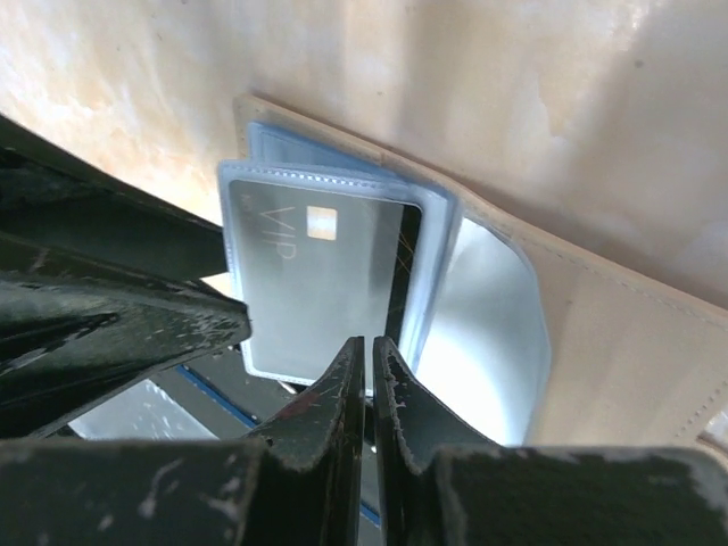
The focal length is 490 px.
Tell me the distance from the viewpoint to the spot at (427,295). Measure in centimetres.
15.0 cm, roughly.

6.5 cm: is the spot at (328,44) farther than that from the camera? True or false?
True

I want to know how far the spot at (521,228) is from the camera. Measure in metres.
Estimated at 0.125 m.

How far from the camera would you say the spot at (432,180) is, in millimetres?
The spot at (432,180) sits about 133 mm away.

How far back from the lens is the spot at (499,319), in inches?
5.6 in.

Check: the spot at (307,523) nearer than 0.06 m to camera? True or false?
True

